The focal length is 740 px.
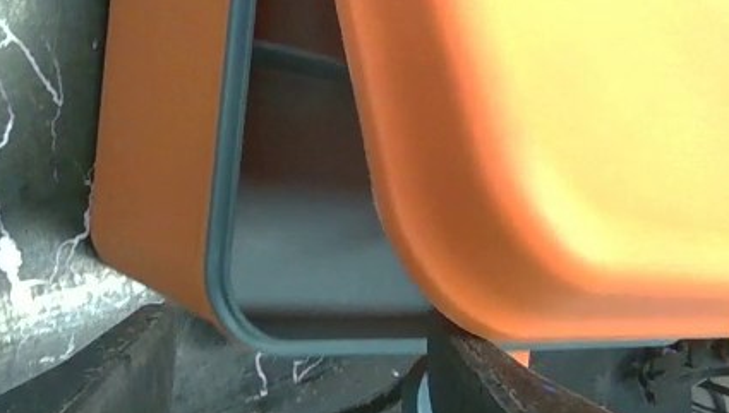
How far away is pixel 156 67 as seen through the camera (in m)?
0.229

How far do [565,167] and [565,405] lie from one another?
38mm

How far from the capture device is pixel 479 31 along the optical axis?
0.395ft

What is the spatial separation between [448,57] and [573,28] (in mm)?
30

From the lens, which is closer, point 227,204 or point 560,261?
point 560,261

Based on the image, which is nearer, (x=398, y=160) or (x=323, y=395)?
(x=398, y=160)

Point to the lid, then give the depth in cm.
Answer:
(625, 76), 13.9 cm

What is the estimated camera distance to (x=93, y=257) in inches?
11.25

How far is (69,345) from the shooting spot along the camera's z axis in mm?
283

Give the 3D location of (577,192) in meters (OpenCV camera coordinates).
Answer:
(0.032, -0.002, 0.115)

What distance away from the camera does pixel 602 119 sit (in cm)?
12.9

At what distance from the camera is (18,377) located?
0.891ft

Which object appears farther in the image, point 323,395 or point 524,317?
point 323,395

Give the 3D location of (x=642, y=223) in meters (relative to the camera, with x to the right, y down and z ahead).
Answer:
(0.044, 0.003, 0.122)

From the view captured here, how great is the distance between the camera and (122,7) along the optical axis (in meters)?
0.263

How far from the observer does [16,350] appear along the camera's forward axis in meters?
0.271

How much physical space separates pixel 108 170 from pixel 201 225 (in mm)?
87

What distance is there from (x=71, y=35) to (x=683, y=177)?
0.745 ft
